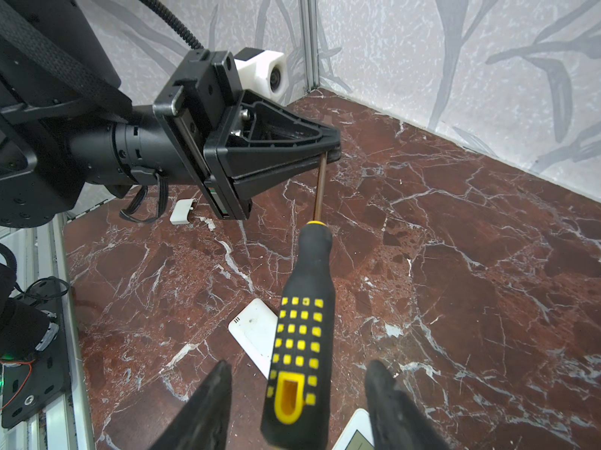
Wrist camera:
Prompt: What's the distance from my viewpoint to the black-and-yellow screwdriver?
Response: Estimated at 87 millimeters.

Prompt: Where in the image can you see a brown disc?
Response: I can't tell, because I don't see any brown disc.

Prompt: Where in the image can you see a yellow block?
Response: I can't find the yellow block in this picture.

